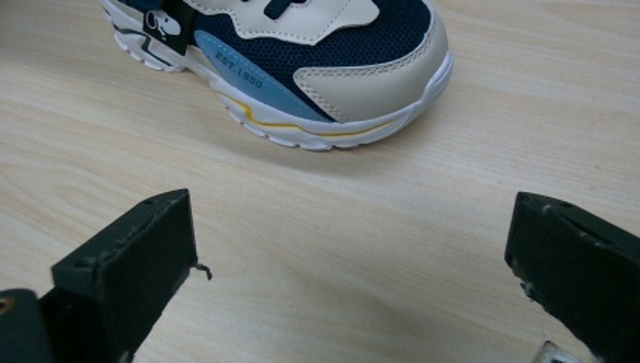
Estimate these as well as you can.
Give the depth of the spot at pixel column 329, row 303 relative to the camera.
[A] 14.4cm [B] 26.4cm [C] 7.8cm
A

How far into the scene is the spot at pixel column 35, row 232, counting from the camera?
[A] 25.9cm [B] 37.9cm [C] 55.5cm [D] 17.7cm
D

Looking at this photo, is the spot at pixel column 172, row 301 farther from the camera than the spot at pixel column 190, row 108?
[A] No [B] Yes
A

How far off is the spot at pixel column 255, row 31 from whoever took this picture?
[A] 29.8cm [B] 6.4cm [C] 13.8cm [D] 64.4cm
C

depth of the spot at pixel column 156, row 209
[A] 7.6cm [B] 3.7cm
A

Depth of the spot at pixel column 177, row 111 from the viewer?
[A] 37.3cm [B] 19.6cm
B

